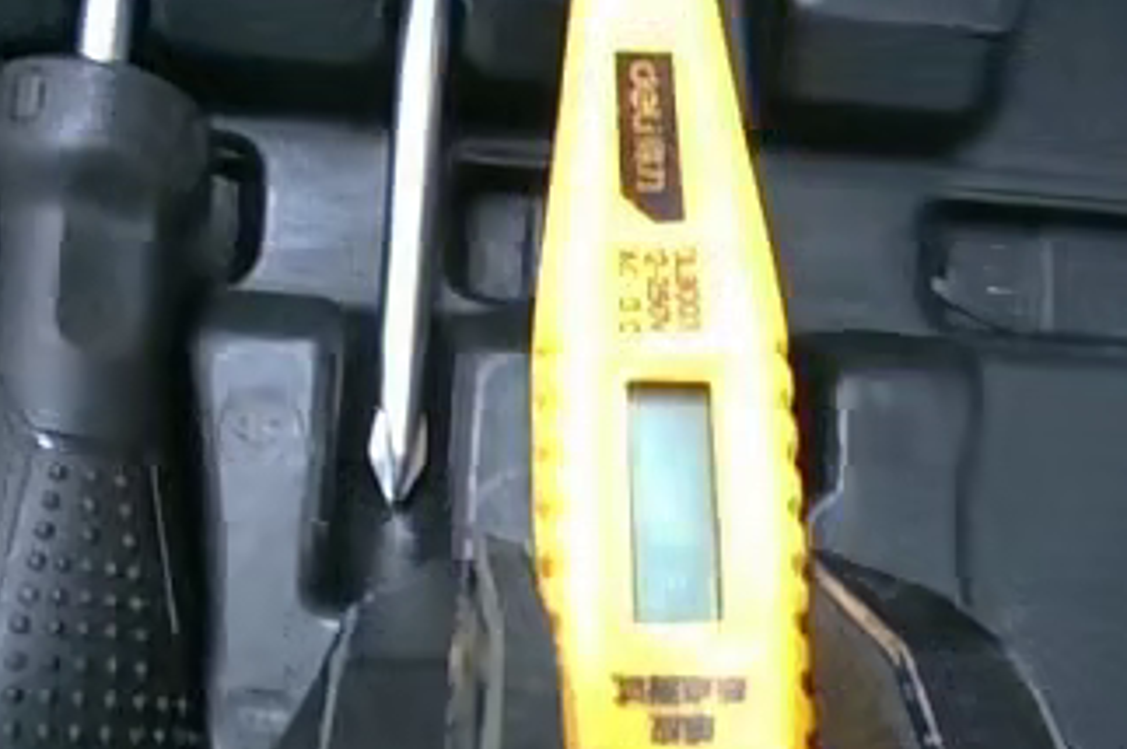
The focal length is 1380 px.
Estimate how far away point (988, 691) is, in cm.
7.3
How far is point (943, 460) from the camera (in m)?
0.119
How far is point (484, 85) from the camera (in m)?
0.126
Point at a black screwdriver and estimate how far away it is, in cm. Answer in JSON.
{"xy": [22, 698], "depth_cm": 10.4}
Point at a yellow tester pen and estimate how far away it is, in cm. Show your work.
Position in the image: (670, 470)
Opposite edges: (535, 485), (797, 467)
Apparent span = sqrt((797 - 535)**2 + (485 - 467)**2) = 263 px
Real span ~ 1.8 cm
Distance = focal length * real span / apparent span = 1380 * 1.8 / 263 = 9.4 cm
